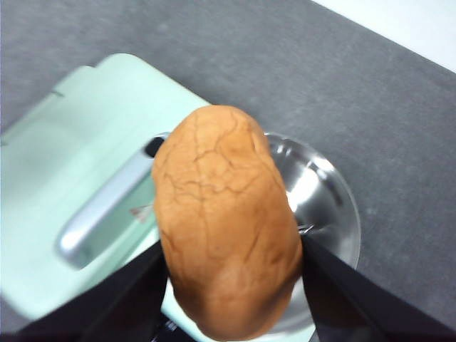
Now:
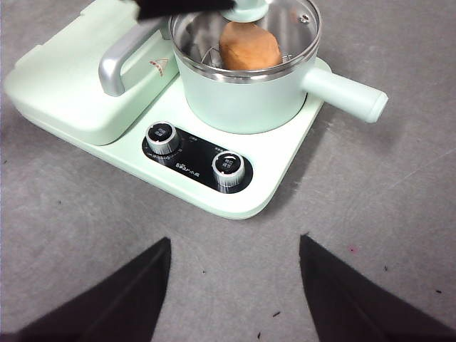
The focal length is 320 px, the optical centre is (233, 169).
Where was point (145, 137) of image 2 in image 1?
hidden
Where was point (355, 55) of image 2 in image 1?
[386, 181]
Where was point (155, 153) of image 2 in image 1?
out of view
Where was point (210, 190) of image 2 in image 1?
out of view
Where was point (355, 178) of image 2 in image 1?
out of view
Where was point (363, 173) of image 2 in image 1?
out of view
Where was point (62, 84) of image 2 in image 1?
[11, 231]
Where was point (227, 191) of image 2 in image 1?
out of view
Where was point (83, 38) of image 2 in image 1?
[48, 149]
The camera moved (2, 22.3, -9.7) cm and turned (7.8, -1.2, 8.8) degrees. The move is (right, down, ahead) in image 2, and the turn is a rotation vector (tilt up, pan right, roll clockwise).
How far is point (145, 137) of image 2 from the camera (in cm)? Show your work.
Same point in image 1: hidden, so can't triangulate
Depth by eye ≈ 36.8 cm
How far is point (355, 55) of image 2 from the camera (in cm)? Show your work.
Same point in image 1: (386, 181)
Lens distortion: small
Without the rotation = (386, 181) rotated by (-7.8, 1.2, -8.8) degrees = (399, 201)
Disparity in y = 201 - 55 = 146 px
Pixels from centre = 201 - 169 = 32 px
Depth = (focal length · move down - pixels from centre · move ahead) / disparity = (320 · 22.3 - 32 · (-9.7)) / 146 = (7136 - (-310.4)) / 146 = 7446.4 / 146 = 51.0 cm
